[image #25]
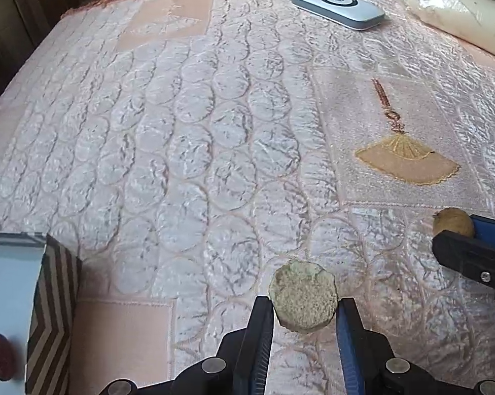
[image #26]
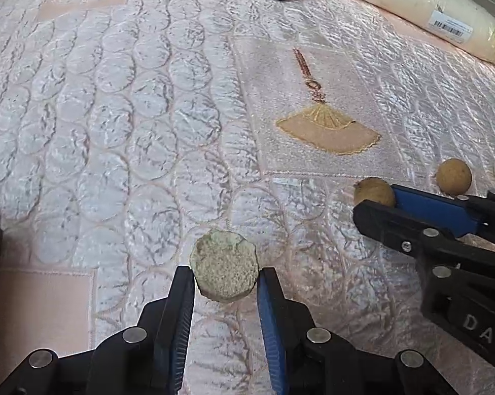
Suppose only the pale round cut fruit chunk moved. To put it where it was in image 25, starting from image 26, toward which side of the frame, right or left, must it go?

Right.

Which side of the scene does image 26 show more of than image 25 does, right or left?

Right.

